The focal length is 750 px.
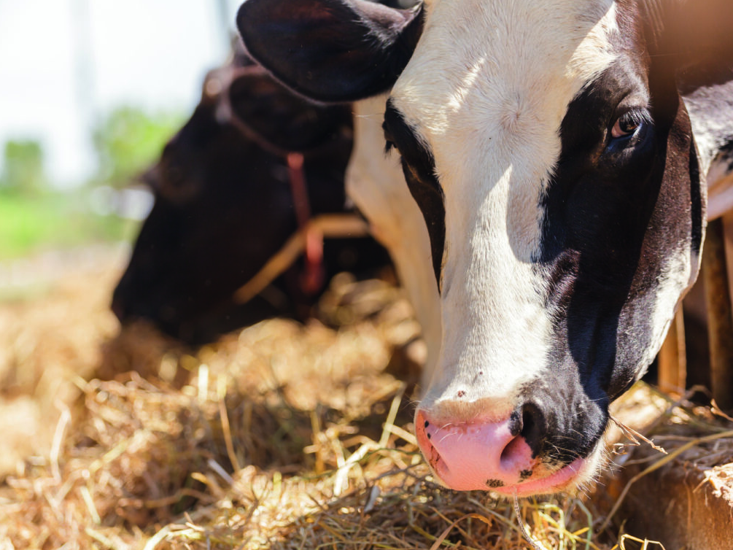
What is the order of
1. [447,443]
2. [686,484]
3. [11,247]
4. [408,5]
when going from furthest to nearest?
[11,247] > [408,5] > [686,484] > [447,443]

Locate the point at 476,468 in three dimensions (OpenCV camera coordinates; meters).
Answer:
(0.20, 0.35, 1.35)

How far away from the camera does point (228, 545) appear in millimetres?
1981

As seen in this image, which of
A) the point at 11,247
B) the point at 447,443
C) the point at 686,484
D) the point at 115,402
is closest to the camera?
the point at 447,443

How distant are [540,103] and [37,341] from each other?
4.78 metres

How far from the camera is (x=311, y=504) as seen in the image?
213cm

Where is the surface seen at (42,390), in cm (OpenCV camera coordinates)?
(-208, 74, 483)

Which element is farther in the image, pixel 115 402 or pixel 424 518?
pixel 115 402

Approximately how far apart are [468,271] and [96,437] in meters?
1.90

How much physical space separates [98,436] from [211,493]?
61cm

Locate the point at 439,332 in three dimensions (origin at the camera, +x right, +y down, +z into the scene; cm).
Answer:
(26, 21, 267)

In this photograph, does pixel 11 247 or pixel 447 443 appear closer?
pixel 447 443

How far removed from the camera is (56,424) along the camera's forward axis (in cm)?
369

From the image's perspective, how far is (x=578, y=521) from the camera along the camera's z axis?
194 cm

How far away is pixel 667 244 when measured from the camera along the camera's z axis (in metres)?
1.74

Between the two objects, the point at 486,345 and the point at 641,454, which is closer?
the point at 486,345

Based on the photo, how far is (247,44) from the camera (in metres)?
2.21

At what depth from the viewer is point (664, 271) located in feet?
5.71

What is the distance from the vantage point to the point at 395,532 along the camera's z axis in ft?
6.12

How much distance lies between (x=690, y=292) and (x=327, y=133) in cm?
157

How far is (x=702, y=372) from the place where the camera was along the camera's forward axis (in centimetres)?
264

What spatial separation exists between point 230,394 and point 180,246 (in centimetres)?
155

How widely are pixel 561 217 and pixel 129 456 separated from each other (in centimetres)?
180
